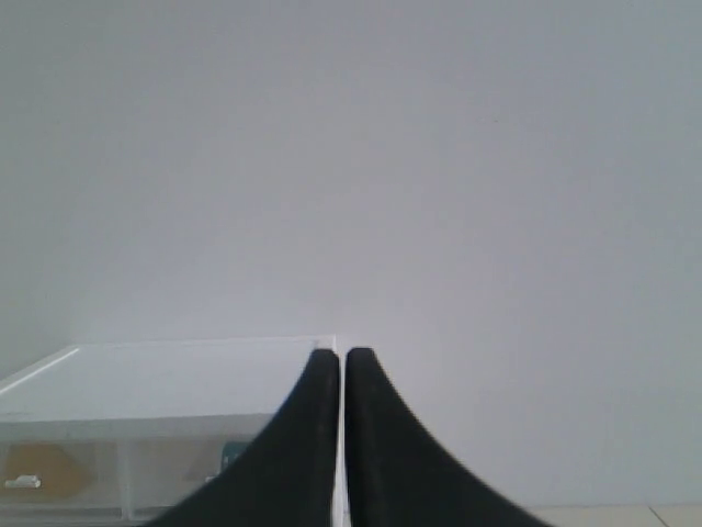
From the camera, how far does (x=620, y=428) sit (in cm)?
65.1

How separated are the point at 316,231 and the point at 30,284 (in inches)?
13.39

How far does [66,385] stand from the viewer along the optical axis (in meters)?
0.557

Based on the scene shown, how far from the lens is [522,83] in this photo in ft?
1.938

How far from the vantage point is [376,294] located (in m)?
0.634

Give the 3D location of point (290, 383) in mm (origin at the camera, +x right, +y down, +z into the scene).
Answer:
(-56, 134, 514)

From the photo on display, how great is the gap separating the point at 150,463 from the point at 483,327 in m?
0.379

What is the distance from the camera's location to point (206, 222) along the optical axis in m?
0.621

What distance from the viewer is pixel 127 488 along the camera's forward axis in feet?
1.564

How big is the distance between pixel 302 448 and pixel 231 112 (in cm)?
56.2

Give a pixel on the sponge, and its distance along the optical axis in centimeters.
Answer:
[40, 467], 47.9 centimeters

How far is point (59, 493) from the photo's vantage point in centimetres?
48.3

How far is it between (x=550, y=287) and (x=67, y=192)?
1.842 ft

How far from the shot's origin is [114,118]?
23.66 inches

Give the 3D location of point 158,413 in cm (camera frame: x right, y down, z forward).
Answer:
(-16.6, 14.9, 47.3)
